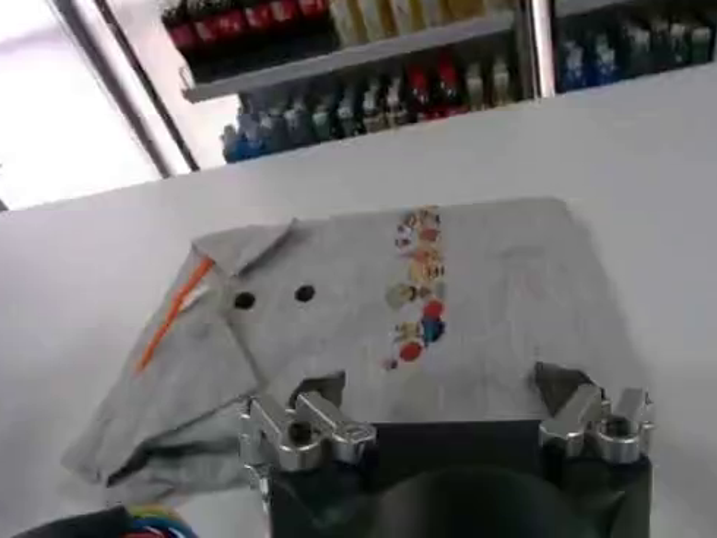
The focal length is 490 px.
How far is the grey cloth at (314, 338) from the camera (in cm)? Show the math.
Physical span ≈ 32.3 cm
Edge pixels: (116, 383), (602, 275)
Apparent span = √((602 - 116)² + (383 - 275)²) = 498 px
Distance = focal length · physical span / apparent span = 490 · 32.3 / 498 = 31.8 cm
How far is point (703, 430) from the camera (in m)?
0.21
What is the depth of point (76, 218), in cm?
58.5
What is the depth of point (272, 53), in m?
1.25
